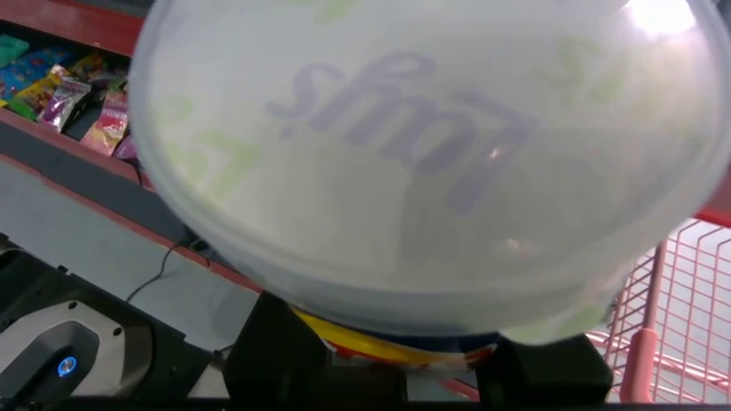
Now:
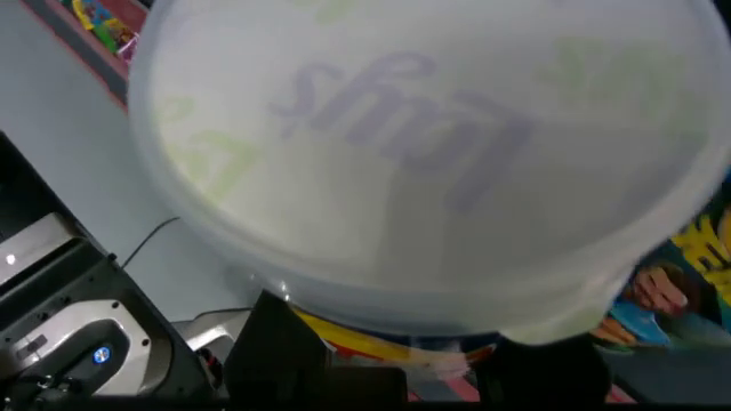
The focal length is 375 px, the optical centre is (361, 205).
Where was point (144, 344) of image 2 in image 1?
[116, 334]
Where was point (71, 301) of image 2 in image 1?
[18, 318]
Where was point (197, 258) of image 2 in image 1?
[178, 317]
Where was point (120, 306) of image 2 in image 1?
[79, 305]
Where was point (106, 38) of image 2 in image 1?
[23, 108]
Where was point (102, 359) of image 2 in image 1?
[67, 370]
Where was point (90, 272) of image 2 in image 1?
[36, 285]
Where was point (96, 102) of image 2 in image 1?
[32, 194]
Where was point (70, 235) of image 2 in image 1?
[2, 251]
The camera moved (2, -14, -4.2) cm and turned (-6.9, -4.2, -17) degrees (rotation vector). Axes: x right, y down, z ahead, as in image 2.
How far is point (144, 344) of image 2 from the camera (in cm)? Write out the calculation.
In image 1: (116, 334)
Lens distortion: small
Without the rotation = (116, 334) rotated by (6.9, 4.2, 17) degrees = (139, 214)
Parallax in y = 214 - 344 = -130 px
Pixels from centre = 214 - 205 = 9 px
Depth = (focal length * move down - pixels from centre * move ahead) / parallax = (375 * (-14) - 9 * (-4.2)) / (-130) = (-5250 - (-37.8)) / (-130) = -5212.2 / (-130) = 40.1 cm
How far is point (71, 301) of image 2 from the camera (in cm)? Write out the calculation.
In image 1: (18, 318)
Lens distortion: small
Without the rotation = (18, 318) rotated by (6.9, 4.2, 17) degrees = (59, 173)
Parallax in y = 173 - 301 = -128 px
Pixels from centre = 173 - 205 = -32 px
Depth = (focal length * move down - pixels from centre * move ahead) / parallax = (375 * (-14) - (-32) * (-4.2)) / (-128) = (-5250 - 134.4) / (-128) = -5384.4 / (-128) = 42.1 cm
